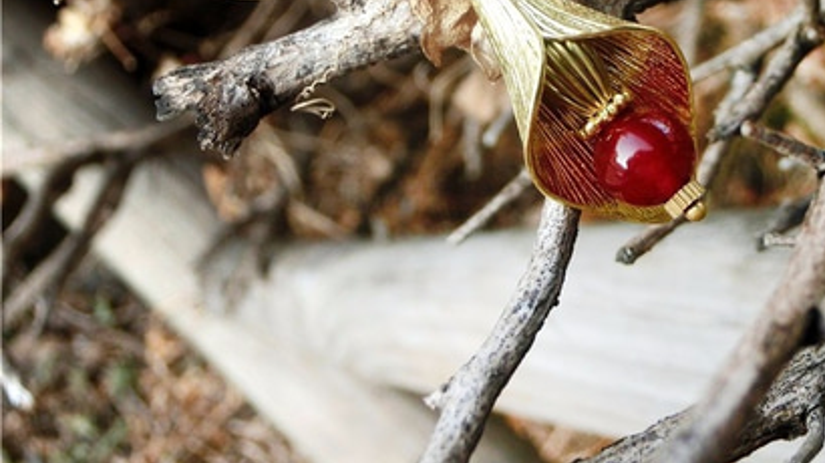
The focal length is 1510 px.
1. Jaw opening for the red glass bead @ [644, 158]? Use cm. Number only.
1.2
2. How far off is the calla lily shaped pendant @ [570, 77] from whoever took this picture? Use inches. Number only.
7.1
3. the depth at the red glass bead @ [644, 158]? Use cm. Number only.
17.9
